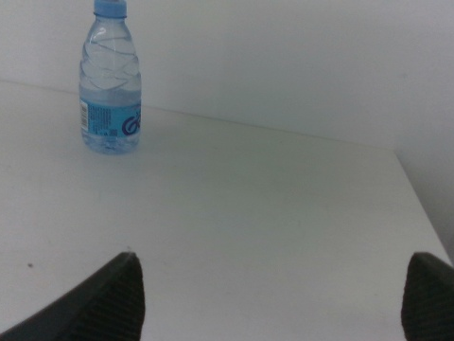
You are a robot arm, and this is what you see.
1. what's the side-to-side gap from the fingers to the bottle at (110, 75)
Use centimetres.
15.9 centimetres to the left
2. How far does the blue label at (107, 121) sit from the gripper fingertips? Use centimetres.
41.0 centimetres
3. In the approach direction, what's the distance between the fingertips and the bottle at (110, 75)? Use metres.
0.365 metres
